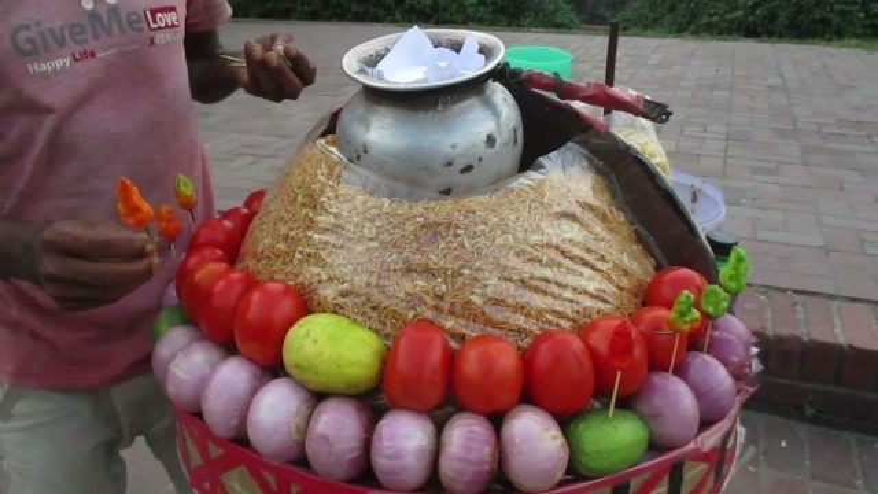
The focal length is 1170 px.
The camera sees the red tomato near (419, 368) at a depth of 941 mm.
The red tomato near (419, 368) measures 52 mm across.
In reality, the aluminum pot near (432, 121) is 159 mm wide.
